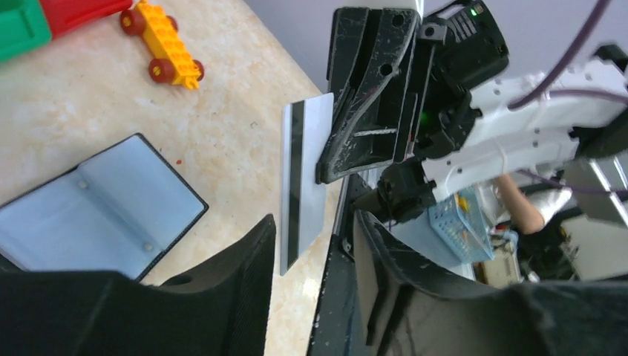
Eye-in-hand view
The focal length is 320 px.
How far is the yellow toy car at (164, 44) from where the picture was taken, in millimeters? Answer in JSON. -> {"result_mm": 367}
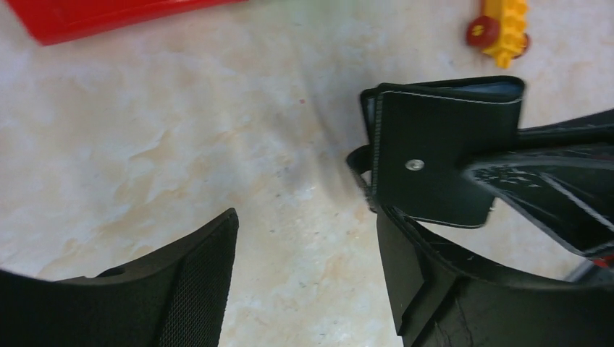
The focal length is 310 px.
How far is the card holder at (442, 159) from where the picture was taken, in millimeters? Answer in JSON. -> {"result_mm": 172}
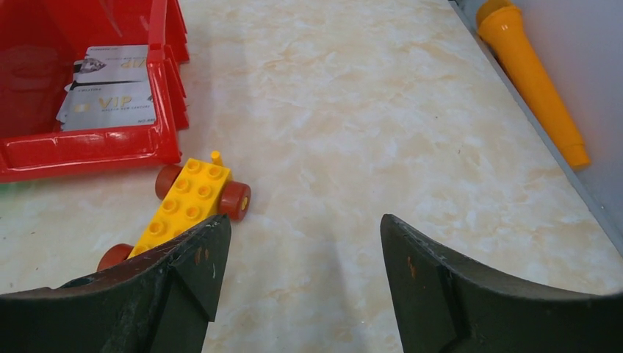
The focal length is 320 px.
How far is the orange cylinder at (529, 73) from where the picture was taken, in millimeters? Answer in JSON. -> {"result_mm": 356}
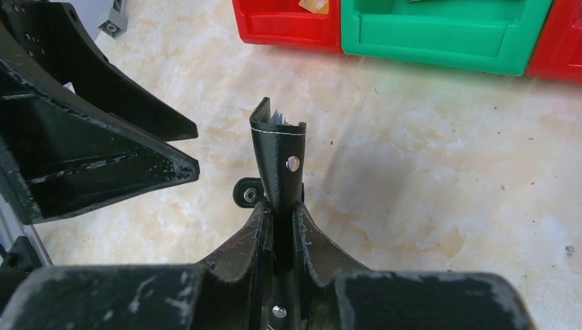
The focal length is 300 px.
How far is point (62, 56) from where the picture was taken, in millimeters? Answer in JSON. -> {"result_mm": 193}
